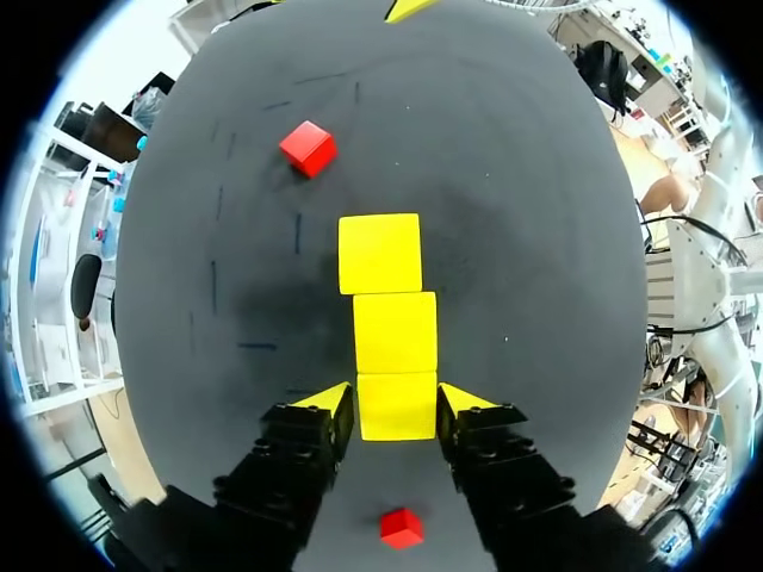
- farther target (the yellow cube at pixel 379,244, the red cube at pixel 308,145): The red cube
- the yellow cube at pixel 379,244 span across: 3.0 centimetres
